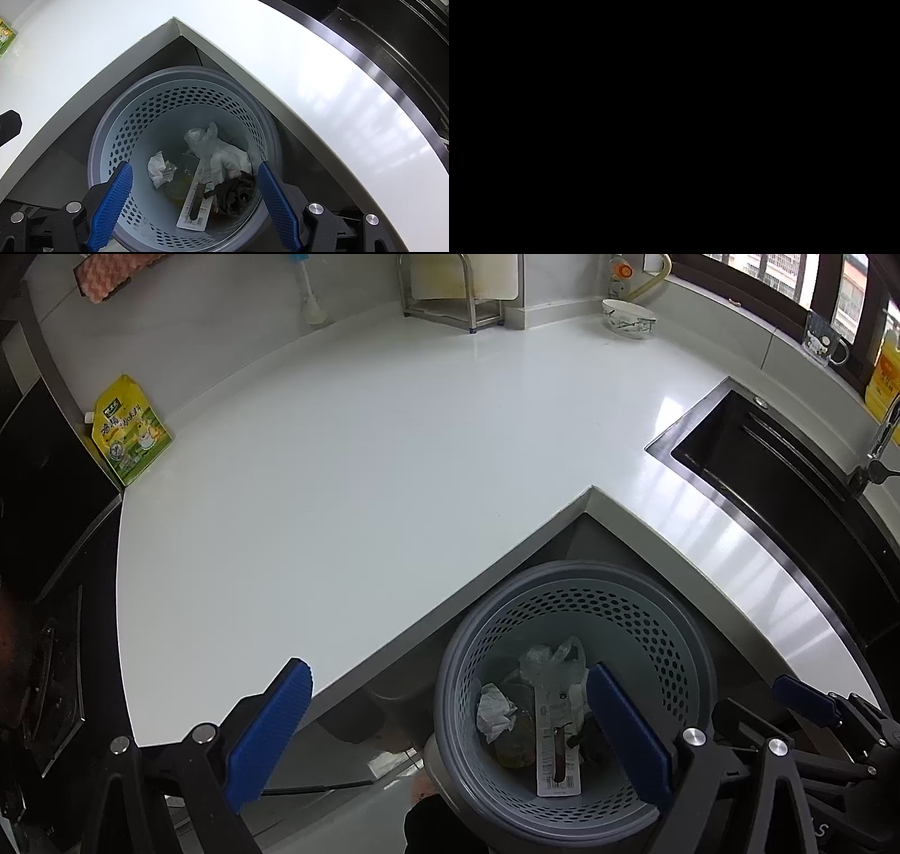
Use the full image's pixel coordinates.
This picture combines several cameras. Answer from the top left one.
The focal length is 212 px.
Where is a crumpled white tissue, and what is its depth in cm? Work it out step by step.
Location: (161, 168)
Opposite edges: (153, 155), (168, 181)
Size in pixels = √((168 − 153)² + (181 − 155)²) = 30 px
Actual size ≈ 5.8 cm
Distance from the camera = focal length × actual size ÷ size in pixels = 212 × 5.8 ÷ 30 = 41.0 cm
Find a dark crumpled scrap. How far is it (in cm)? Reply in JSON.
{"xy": [235, 192], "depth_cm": 36.8}
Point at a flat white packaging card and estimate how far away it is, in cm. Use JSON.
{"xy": [196, 202], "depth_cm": 36.4}
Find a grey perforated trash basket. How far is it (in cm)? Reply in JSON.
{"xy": [184, 81], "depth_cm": 30.7}
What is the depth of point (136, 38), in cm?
25.7
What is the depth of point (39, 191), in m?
0.325
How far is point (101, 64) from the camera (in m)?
0.255
